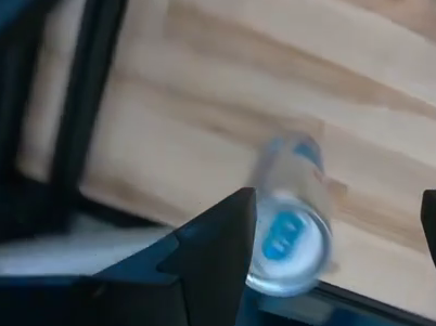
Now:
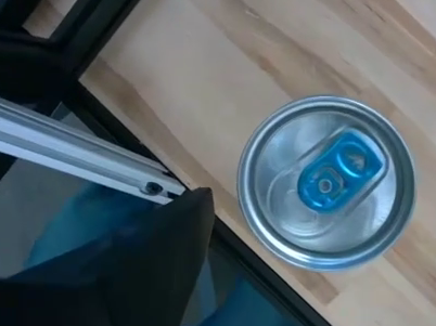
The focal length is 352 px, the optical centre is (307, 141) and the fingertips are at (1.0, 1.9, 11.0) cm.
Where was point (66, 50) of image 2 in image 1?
[65, 178]
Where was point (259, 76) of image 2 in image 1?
[215, 138]
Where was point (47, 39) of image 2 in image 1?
[45, 177]
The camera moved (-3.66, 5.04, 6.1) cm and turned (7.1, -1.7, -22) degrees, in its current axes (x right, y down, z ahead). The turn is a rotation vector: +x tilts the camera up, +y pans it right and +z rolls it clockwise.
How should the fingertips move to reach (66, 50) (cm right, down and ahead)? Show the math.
In image 1: (65, 178)
Lens distortion: small
Corrected for the turn = (65, 178) rotated by (-7.1, 1.7, 22) degrees = (74, 130)
Parallax in y = 130 - 50 = 80 px
Pixels from centre = 130 - 141 = -11 px
Depth = (focal length * move down - pixels from centre * move ahead) / parallax = (352 * 5.04 - (-11) * 6.1) / 80 = (1774.08 - (-67.1)) / 80 = 1841.18 / 80 = 23.0 cm
Right of the camera ~ -16.0 cm
Down from the camera ~ -6.1 cm
From the fingertips = (right, down, depth) - fingertips = (-16.0, -6.1, 23.0) - (1.0, 1.9, 11.0) = (-17.0, -8.0, 12.0) cm
Between the fingers? no
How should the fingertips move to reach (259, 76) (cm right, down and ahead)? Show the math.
In image 1: (215, 138)
Lens distortion: small
Corrected for the turn = (215, 138) rotated by (-7.1, 1.7, 22) degrees = (225, 148)
Parallax in y = 148 - 76 = 72 px
Pixels from centre = 148 - 141 = 7 px
Depth = (focal length * move down - pixels from centre * move ahead) / parallax = (352 * 5.04 - 7 * 6.1) / 72 = (1774.08 - 42.7) / 72 = 1731.38 / 72 = 24.0 cm
Right of the camera = (x - centre x) * depth / focal length = (259 - 307) * 24.0 / 352 = -3.3 cm
Down from the camera = (y - centre y) * depth / focal length = (76 - 141) * 24.0 / 352 = -4.4 cm
From the fingertips = (right, down, depth) - fingertips = (-3.3, -4.4, 24.0) - (1.0, 1.9, 11.0) = (-4.3, -6.3, 13.0) cm
Between the fingers? no
